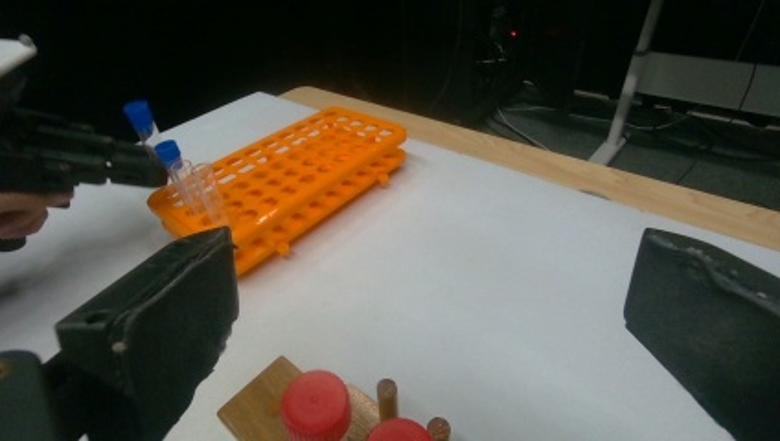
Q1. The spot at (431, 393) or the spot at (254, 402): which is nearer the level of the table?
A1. The spot at (431, 393).

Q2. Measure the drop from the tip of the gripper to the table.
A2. ~16.9 cm.

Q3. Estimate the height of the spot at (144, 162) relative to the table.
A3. ~9.6 cm.

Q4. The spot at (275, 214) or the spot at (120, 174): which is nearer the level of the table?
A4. The spot at (275, 214).

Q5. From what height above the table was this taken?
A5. ~24.5 cm.

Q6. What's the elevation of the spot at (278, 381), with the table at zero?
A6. ~8.6 cm.

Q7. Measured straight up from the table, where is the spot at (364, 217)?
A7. ~0.0 cm.

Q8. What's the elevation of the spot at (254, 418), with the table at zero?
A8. ~8.6 cm.

